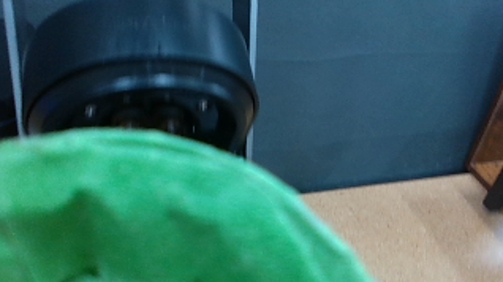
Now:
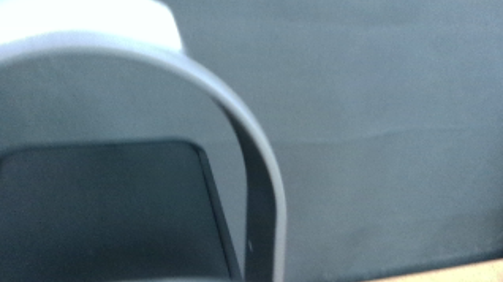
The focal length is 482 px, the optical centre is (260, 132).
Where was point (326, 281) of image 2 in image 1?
[306, 189]
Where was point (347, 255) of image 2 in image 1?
[323, 166]
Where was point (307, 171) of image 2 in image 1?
[288, 87]
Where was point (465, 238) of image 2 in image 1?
[427, 155]
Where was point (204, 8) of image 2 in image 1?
out of view
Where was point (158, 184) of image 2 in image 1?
hidden
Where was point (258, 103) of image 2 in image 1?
hidden
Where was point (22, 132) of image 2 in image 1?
hidden
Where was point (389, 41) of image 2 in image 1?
out of view
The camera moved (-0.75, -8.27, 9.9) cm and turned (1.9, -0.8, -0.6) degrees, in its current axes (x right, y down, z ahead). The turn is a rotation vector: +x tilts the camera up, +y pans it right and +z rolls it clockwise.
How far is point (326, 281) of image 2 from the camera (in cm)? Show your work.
In image 1: (306, 189)
Lens distortion: small
Corrected for the turn = (306, 189) rotated by (-1.9, 0.8, 0.6) degrees = (312, 206)
Shift in y = 206 − 281 = -75 px
Pixels from centre = 206 − 132 = 74 px
Depth = (focal length × move down − pixels from centre × move ahead) ÷ shift = (482 × (-8.27) − 74 × 9.9) ÷ (-75) = (-3986.14 − 732.6) ÷ (-75) = -4718.74 ÷ (-75) = 62.9 cm
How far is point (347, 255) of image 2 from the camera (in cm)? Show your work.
In image 1: (323, 166)
Lens distortion: small
Corrected for the turn = (323, 166) rotated by (-1.9, 0.8, 0.6) degrees = (330, 183)
Shift in y = 183 − 255 = -72 px
Pixels from centre = 183 − 132 = 51 px
Depth = (focal length × move down − pixels from centre × move ahead) ÷ shift = (482 × (-8.27) − 51 × 9.9) ÷ (-72) = (-3986.14 − 504.9) ÷ (-72) = -4491.04 ÷ (-72) = 62.4 cm
